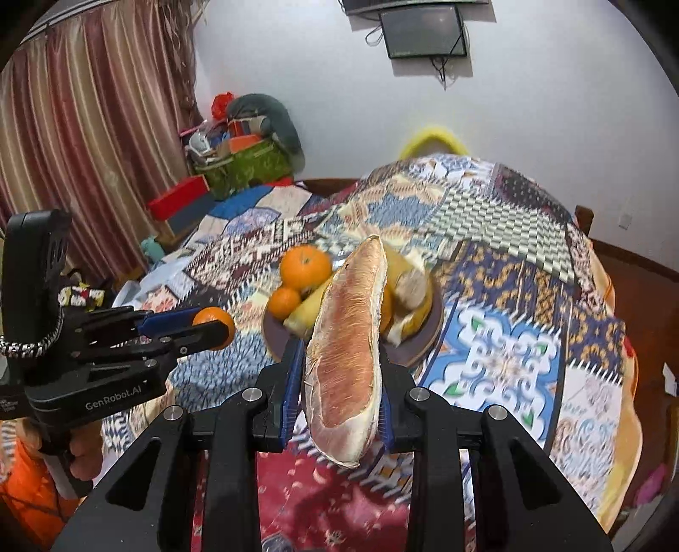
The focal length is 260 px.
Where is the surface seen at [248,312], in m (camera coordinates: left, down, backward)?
(0.101, 0.037, -0.306)

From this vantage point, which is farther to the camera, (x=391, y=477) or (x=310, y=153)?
(x=310, y=153)

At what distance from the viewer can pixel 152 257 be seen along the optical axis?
1452mm

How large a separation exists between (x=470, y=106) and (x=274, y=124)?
45.00 inches

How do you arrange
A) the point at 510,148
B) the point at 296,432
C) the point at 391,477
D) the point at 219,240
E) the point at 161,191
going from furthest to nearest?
1. the point at 161,191
2. the point at 510,148
3. the point at 219,240
4. the point at 296,432
5. the point at 391,477

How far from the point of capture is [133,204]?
4.368 ft

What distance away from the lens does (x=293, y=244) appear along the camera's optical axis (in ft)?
1.324

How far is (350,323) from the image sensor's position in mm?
101

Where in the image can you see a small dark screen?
[422, 31]

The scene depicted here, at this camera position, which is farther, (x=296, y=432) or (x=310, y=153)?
(x=310, y=153)

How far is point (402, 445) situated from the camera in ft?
0.206

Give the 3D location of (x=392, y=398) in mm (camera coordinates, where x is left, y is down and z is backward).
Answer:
(-19, 38, -77)

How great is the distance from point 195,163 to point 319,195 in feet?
3.899

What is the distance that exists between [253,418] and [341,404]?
1.11 inches

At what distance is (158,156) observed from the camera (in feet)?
4.378

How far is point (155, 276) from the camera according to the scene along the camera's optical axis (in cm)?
76.7

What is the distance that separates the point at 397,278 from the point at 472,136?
50.32 inches

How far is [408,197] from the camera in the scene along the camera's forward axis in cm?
48.7
